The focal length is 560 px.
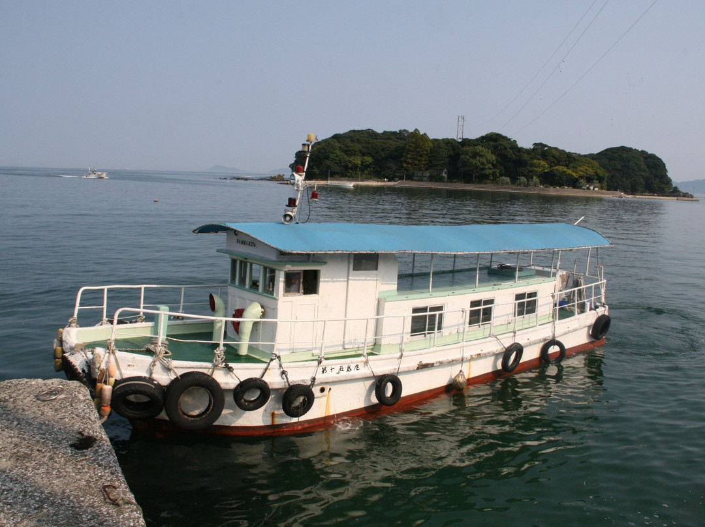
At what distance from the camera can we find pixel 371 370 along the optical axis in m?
11.8

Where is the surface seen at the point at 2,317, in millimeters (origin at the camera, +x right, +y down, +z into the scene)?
(-11675, 1817, 18562)

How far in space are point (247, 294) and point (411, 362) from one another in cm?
394

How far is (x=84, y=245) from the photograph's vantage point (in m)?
33.3

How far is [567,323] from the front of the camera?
1672 cm

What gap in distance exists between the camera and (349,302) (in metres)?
12.2

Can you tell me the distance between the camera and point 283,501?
9.28 metres

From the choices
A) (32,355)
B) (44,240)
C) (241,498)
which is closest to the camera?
(241,498)

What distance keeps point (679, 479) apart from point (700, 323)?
13.3 meters

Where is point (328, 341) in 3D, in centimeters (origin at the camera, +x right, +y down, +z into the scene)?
(-52, 165, 1175)

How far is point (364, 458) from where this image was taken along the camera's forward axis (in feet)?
35.2

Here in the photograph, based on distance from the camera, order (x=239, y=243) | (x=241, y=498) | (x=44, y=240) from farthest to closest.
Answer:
(x=44, y=240)
(x=239, y=243)
(x=241, y=498)

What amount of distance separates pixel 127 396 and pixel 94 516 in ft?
10.9

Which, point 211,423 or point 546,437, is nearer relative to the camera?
point 211,423

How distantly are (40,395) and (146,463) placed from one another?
85.6 inches

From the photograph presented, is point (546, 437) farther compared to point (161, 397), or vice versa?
point (546, 437)

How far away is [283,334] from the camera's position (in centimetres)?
1141

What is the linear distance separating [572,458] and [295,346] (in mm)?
6071

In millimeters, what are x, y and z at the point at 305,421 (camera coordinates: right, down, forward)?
(-969, 3241, 11398)

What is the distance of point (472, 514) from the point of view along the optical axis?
9336 mm

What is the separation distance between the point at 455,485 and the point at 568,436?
3.60 m

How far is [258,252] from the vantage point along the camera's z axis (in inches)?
457

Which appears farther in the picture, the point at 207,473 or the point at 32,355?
the point at 32,355
